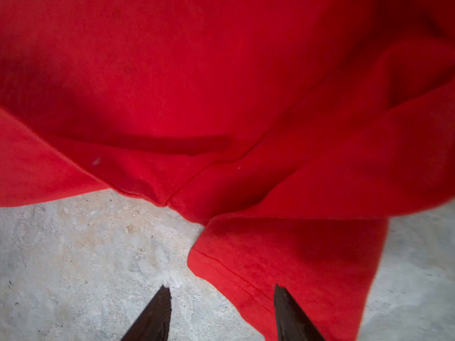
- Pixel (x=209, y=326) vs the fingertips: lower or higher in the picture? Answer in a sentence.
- Pixel (x=209, y=326) is lower in the picture.
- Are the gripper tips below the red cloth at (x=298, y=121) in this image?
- Yes.
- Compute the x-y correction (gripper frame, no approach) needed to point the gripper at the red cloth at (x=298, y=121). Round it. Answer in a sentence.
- To center the red cloth at (x=298, y=121) on the tool axis, the gripper moves 4 centimetres to the right and 7 centimetres up.
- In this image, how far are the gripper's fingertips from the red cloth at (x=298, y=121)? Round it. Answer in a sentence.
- The gap from the gripper tips to the red cloth at (x=298, y=121) is around 9 centimetres.
